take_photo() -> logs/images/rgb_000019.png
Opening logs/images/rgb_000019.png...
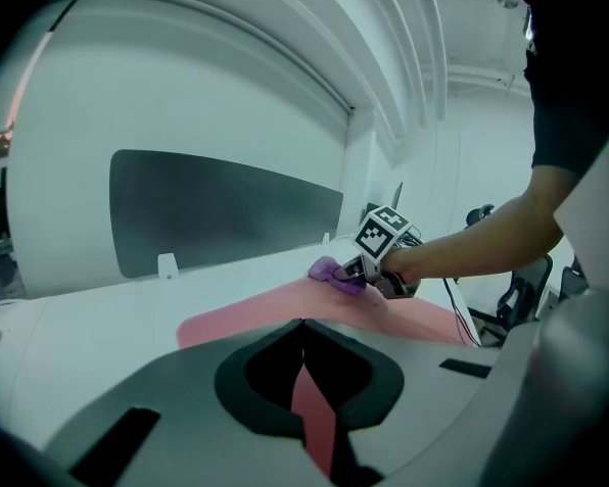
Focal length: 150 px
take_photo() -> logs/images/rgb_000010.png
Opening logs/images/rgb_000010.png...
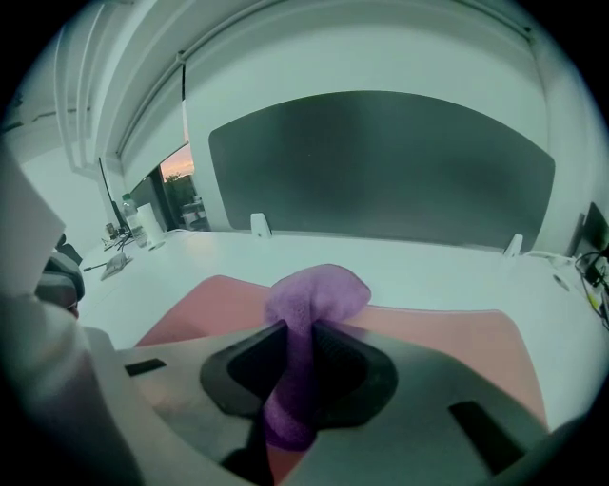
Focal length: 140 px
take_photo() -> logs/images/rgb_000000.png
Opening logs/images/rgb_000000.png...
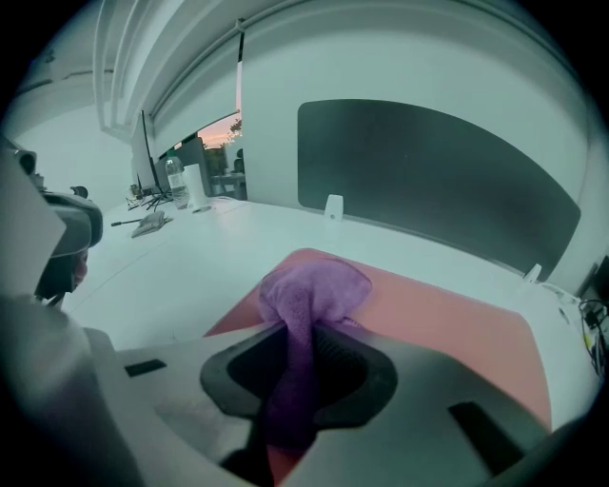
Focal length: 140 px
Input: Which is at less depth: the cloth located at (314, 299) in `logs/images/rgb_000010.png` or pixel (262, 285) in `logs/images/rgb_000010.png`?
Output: the cloth located at (314, 299) in `logs/images/rgb_000010.png`
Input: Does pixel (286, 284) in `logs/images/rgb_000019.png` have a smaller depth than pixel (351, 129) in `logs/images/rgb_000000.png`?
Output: nope
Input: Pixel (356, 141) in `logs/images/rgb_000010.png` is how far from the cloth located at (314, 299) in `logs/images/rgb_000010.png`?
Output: about 8.7 in
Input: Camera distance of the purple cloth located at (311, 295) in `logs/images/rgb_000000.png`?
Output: about 4.3 in
